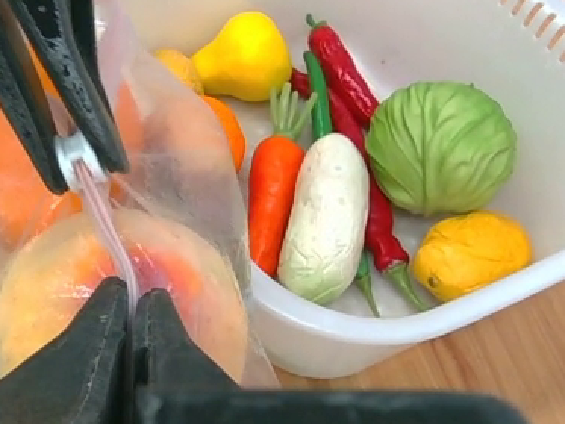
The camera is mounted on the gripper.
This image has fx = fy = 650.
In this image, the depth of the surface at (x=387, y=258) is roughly 48 centimeters.
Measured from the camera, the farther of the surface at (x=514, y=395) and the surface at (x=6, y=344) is the surface at (x=514, y=395).
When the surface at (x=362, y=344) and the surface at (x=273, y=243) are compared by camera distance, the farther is the surface at (x=273, y=243).
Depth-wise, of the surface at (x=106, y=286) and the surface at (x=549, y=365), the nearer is the surface at (x=106, y=286).
